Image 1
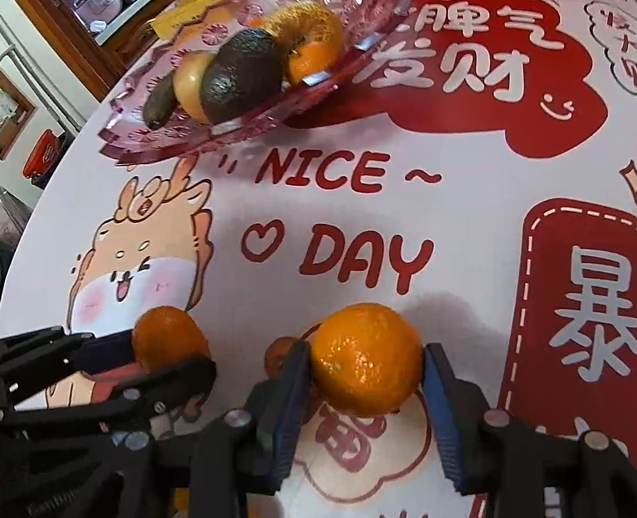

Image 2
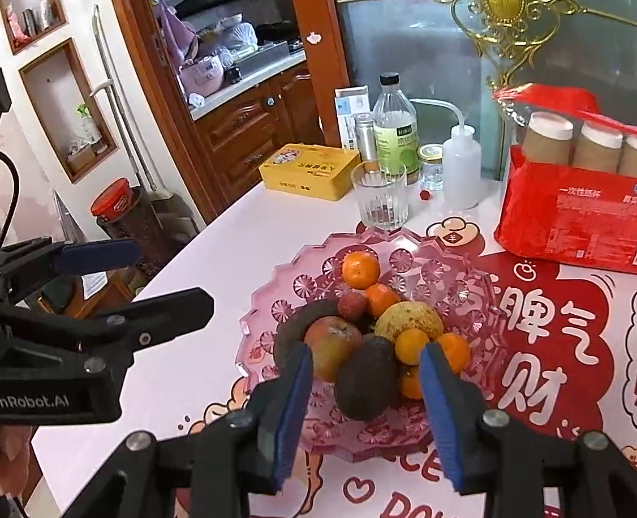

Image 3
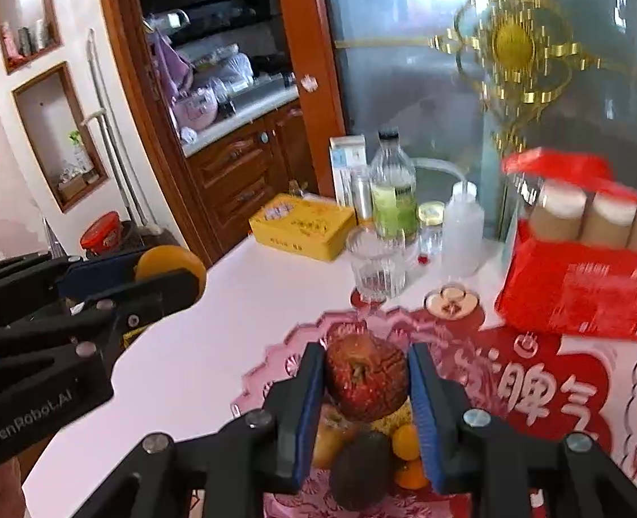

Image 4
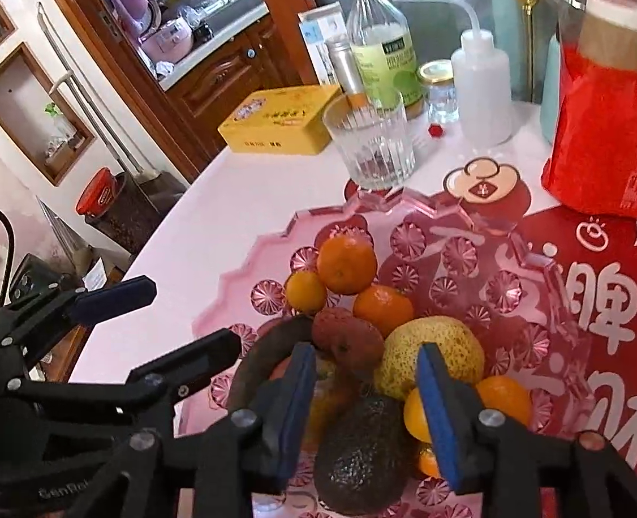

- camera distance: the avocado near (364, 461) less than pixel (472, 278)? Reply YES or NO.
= YES
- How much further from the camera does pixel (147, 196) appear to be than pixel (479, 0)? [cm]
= 106.3
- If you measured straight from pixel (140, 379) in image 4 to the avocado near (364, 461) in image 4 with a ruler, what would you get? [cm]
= 12.3
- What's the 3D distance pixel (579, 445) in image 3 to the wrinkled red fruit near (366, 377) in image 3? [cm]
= 6.7
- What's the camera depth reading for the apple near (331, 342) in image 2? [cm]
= 33.2
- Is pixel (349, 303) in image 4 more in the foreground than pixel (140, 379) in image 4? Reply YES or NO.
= NO
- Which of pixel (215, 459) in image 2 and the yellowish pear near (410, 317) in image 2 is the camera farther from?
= yellowish pear near (410, 317) in image 2
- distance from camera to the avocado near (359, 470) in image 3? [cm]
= 26.1
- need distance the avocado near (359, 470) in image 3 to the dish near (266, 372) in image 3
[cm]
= 15.8
